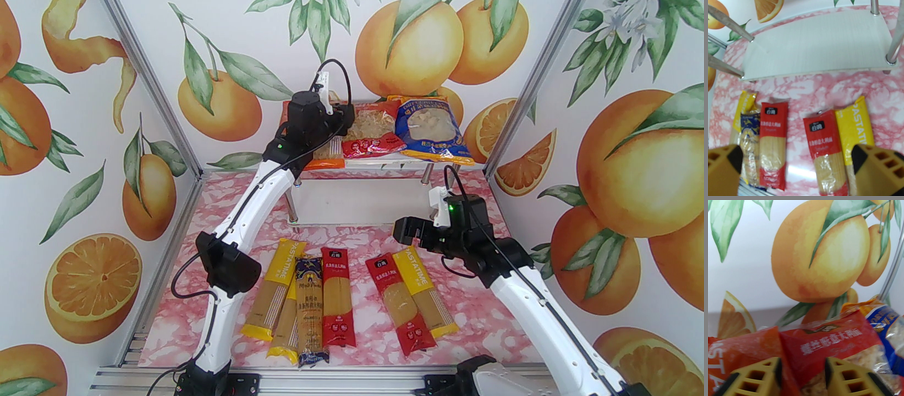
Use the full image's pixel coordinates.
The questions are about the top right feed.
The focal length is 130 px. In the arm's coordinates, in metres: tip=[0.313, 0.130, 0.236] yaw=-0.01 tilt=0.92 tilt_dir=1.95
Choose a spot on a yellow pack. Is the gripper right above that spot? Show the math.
Yellow pack: pixel (854, 126)
Going straight down, the gripper lands at: (839, 141)
Offset right in the image ≈ 0.038 m
Offset up in the image ≈ 0.032 m
Image right, in the arm's axes = (cos(yaw), sin(yaw)) = (cos(-0.01), sin(-0.01)) = (1.000, -0.010)
Image up, in the arm's axes = (-sin(yaw), cos(yaw)) = (0.010, 1.000)
Move = offset right × image right + offset up × image up = 0.038 × (1.000, -0.010) + 0.032 × (0.010, 1.000) = (0.038, 0.032) m
Target = tip + move = (0.313, 0.130) + (0.038, 0.032) = (0.351, 0.162) m
Length of the move = √(0.038² + 0.032²) = 0.050 m
Lined up (within 0.02 m)? 0.050 ≥ 0.02, so no
